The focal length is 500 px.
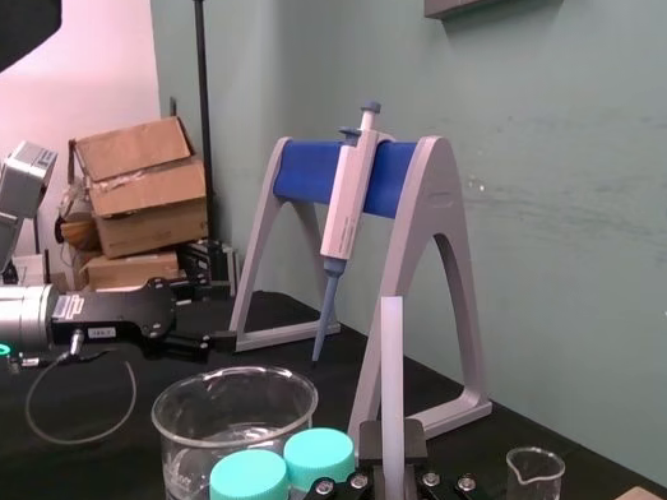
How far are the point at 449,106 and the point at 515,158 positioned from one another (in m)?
0.172

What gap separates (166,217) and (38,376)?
1.297 m

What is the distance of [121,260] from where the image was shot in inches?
69.76

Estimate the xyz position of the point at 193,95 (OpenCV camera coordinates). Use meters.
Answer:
(-0.563, -0.624, 2.056)

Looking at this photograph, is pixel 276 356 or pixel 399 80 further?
pixel 399 80

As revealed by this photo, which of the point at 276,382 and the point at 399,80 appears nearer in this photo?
the point at 276,382

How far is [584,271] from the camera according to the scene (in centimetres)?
69.3

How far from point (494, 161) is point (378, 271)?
15.43 inches

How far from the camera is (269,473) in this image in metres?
0.221

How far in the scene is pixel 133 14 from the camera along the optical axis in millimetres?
2373

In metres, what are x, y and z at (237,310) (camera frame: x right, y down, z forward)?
(-0.121, 0.077, 0.643)

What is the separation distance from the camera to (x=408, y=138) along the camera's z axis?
0.975 metres

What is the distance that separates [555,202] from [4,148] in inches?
92.01

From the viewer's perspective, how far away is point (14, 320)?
404mm

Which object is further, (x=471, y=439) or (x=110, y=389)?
(x=110, y=389)

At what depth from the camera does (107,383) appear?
0.576 meters

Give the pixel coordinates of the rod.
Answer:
(392, 378)

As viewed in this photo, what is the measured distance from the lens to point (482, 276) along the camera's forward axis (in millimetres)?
855
